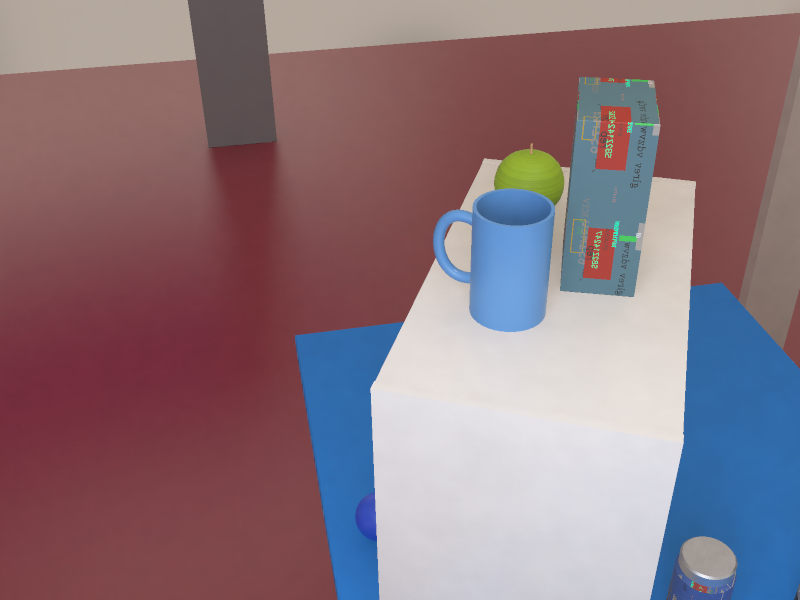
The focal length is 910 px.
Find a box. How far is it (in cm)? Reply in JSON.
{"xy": [609, 185], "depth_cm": 75.0}
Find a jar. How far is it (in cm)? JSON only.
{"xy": [703, 571], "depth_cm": 89.9}
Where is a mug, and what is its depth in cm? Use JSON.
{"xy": [504, 257], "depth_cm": 72.6}
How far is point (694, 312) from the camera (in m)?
1.434
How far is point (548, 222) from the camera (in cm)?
72.0
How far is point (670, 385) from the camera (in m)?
0.704
